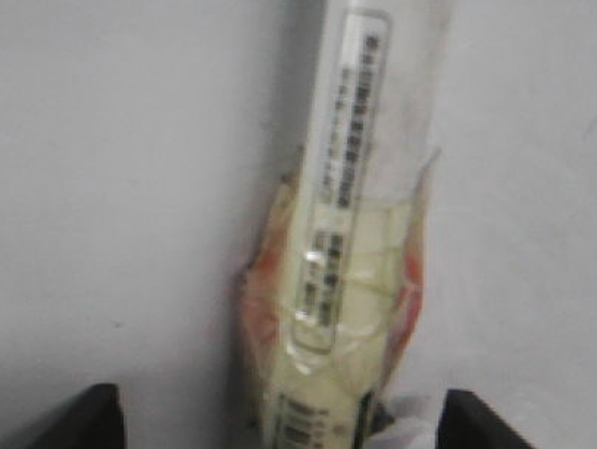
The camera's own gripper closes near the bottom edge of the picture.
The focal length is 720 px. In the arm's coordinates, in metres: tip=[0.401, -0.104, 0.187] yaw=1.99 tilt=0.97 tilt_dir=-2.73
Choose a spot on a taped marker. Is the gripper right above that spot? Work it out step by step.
Taped marker: at (335, 203)
Spot straight below the gripper: (282, 438)
Error right in the image ≈ 0.003 m
Error up in the image ≈ 0.013 m
Image right, in the arm's axes = (cos(yaw), sin(yaw)) = (cos(1.99), sin(1.99)) = (-0.407, 0.913)
Image up, in the arm's axes = (-sin(yaw), cos(yaw)) = (-0.913, -0.407)
Move = error right × image right + error up × image up = 0.003 × (-0.407, 0.913) + 0.013 × (-0.913, -0.407) = (-0.013, -0.003) m
Goal = tip + move = (0.401, -0.104) + (-0.013, -0.003) = (0.388, -0.107) m
Distance to move = √((-0.013)² + (-0.003)²) = 0.013 m
Lined up (within 0.02 m)? 0.013 < 0.02, so yes
